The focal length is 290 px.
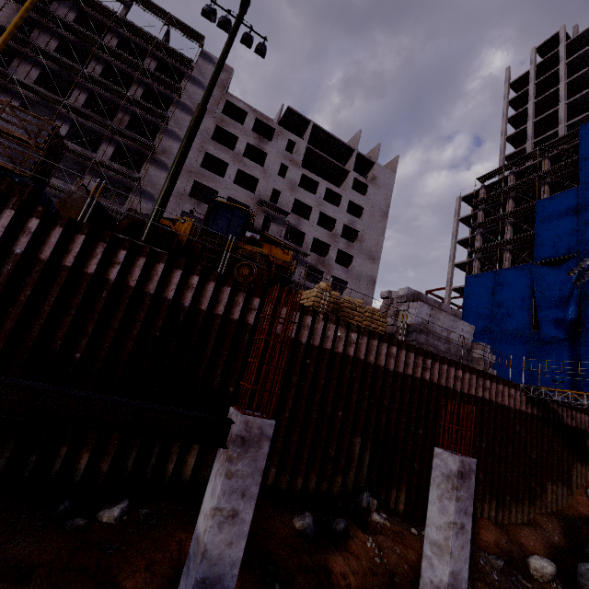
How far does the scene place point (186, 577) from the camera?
4.16 meters

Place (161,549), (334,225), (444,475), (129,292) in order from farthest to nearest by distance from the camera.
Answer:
(334,225)
(129,292)
(444,475)
(161,549)

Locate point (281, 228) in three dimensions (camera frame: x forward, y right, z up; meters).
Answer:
(37.38, -1.69, 8.35)

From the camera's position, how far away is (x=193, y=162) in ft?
110

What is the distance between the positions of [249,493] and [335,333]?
6.95 m

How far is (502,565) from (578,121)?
54624mm

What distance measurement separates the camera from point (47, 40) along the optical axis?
2891cm

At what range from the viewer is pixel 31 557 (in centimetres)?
504

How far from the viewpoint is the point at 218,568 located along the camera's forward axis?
404 cm

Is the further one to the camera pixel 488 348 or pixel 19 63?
pixel 19 63

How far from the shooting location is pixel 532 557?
415 inches

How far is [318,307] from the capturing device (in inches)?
465

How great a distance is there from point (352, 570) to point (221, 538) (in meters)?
4.49

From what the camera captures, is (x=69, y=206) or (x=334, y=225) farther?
(x=334, y=225)

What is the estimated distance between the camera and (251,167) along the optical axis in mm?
36750

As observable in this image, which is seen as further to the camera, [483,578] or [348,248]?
[348,248]

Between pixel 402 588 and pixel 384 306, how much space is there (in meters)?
10.9

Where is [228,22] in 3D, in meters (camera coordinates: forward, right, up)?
(11.86, -2.65, 10.95)

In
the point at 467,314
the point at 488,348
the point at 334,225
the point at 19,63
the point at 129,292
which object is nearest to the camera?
the point at 129,292

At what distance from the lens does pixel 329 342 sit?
10.5 metres

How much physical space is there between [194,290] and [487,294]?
1520 inches

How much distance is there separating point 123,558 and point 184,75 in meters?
43.7

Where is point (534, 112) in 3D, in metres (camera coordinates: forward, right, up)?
(46.34, 37.73, 28.60)
